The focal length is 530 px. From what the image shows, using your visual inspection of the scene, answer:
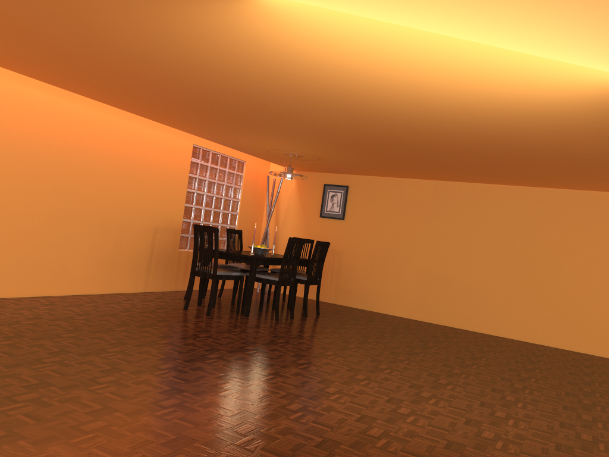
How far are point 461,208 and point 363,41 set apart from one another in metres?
4.28

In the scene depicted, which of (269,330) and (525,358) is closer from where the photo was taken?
(269,330)

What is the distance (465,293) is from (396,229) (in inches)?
44.6

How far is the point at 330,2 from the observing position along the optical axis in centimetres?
199

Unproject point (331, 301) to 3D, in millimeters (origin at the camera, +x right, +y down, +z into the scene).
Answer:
(357, 961, 6956)

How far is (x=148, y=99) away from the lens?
406 centimetres

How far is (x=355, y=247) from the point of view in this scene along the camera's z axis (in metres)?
6.85

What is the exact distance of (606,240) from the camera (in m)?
5.52

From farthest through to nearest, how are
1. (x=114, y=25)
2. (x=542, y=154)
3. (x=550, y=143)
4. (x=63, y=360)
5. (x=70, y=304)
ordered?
(x=70, y=304) > (x=542, y=154) > (x=550, y=143) > (x=63, y=360) > (x=114, y=25)

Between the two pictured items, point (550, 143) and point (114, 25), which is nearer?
point (114, 25)

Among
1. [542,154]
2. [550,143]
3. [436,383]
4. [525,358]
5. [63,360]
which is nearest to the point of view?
[63,360]

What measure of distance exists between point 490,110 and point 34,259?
150 inches

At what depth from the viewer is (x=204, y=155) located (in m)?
6.32

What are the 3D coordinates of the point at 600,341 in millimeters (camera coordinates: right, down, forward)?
(3074, 1171, 5479)

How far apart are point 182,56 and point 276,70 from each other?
0.52 metres

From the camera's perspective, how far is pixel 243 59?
2.79 meters

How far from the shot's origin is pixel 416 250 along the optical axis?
647 centimetres

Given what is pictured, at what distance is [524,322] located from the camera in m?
5.84

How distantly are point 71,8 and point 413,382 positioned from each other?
9.23 feet

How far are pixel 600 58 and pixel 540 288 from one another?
13.4 ft

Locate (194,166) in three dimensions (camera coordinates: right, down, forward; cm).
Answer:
(-129, -72, 619)

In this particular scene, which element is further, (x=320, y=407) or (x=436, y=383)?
(x=436, y=383)

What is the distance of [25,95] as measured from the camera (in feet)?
14.1
